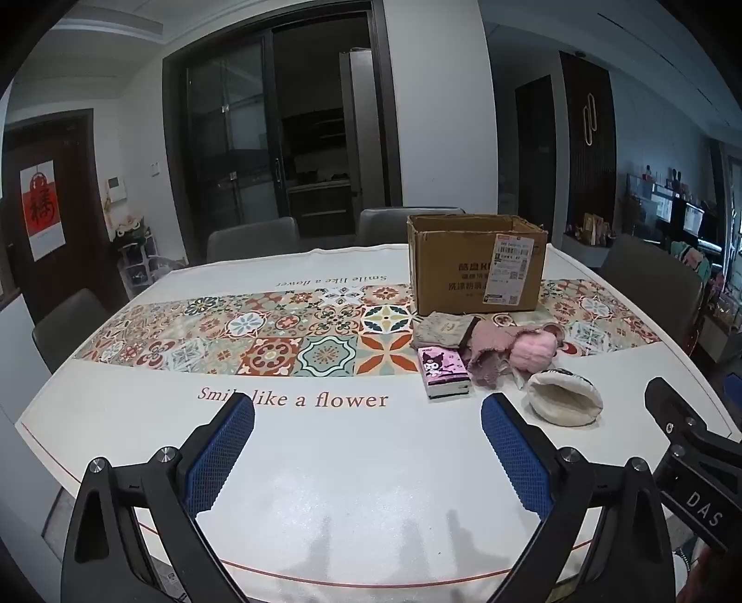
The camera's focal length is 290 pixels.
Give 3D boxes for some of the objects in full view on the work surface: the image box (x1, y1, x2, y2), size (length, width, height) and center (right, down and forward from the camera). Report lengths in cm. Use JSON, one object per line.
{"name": "white plush hat", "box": [525, 368, 603, 427], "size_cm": [10.7, 2.9, 5.9], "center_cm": [21.9, 10.9, 24.9]}
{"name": "pink tissue pack", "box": [417, 346, 470, 399], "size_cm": [6.6, 5.3, 2.9], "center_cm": [8.9, 8.9, 34.1]}

